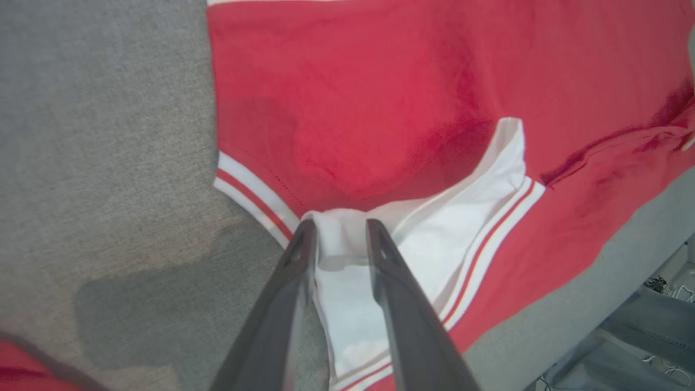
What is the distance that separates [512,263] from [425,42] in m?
0.164

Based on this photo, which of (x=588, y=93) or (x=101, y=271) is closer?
(x=101, y=271)

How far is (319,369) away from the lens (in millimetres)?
154

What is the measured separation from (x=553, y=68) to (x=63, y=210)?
0.294 meters

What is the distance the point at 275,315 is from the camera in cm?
6.7

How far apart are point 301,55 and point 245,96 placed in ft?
0.110

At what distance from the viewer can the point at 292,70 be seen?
0.127 m

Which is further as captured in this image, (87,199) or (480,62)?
(480,62)

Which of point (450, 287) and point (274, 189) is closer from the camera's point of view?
point (274, 189)

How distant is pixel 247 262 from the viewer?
131 mm

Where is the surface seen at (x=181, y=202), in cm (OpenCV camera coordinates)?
(-7.4, -0.2, 11.8)

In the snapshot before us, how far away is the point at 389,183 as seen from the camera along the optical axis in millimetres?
148

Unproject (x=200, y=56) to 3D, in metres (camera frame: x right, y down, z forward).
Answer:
(-0.066, -0.068, 0.117)

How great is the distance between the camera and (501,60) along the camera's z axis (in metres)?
0.166

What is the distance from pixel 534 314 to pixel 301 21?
294 mm

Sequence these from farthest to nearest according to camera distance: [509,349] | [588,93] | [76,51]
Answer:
[509,349], [588,93], [76,51]

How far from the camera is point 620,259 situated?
302mm

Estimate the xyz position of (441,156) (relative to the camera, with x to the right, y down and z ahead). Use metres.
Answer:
(0.055, -0.030, 0.157)

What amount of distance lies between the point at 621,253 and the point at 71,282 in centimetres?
48.0

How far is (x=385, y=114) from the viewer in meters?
0.145

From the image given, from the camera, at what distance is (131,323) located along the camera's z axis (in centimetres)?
11.5

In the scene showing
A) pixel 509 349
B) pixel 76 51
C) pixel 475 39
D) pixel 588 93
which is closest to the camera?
pixel 76 51

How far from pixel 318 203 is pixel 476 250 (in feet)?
0.317
